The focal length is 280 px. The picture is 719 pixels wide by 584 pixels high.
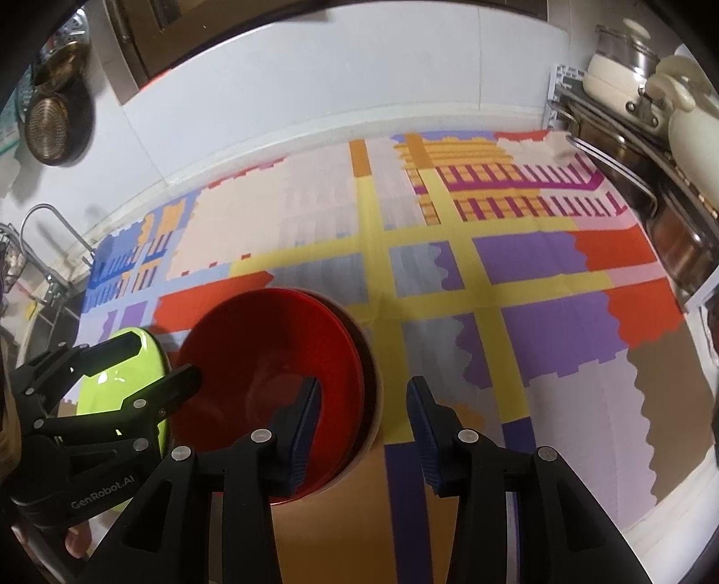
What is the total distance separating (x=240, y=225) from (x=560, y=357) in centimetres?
38.6

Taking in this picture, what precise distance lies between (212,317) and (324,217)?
19.1 centimetres

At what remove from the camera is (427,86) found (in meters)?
0.31

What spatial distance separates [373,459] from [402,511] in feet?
0.14

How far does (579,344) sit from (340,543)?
0.24 meters

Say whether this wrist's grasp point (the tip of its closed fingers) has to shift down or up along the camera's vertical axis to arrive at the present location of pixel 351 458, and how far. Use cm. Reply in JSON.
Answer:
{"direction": "down", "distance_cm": 3.4}

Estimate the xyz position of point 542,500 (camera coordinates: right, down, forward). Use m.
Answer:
(0.046, 0.049, 0.047)

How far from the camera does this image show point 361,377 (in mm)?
124

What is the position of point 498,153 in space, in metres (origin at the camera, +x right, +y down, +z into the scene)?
(0.202, -0.235, 0.334)

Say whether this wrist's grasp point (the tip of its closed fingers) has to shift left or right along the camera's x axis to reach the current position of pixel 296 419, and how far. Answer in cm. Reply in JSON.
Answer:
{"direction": "left", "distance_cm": 2.4}

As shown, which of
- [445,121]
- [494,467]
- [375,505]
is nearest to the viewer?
[494,467]

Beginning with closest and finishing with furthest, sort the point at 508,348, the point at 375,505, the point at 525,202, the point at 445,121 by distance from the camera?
the point at 375,505 → the point at 508,348 → the point at 525,202 → the point at 445,121

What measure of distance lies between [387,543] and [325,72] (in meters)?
0.52

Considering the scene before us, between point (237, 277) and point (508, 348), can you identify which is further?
point (237, 277)

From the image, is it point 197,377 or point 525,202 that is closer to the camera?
point 197,377

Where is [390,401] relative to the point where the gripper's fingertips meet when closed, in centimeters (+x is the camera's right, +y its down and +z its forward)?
(1.8, 3.0, 6.3)

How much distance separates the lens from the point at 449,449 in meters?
0.07

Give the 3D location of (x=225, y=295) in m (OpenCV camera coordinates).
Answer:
(-0.148, -0.014, 0.270)

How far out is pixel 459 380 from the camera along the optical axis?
0.630 feet

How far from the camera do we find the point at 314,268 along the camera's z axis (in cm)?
26.8

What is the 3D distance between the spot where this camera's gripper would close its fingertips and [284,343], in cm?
7.2

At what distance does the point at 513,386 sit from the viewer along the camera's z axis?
18.2 cm

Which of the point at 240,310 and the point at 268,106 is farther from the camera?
the point at 268,106

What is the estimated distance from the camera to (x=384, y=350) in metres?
0.21

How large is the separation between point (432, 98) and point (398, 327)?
371mm

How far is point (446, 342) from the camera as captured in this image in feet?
0.69

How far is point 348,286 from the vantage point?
0.25 meters
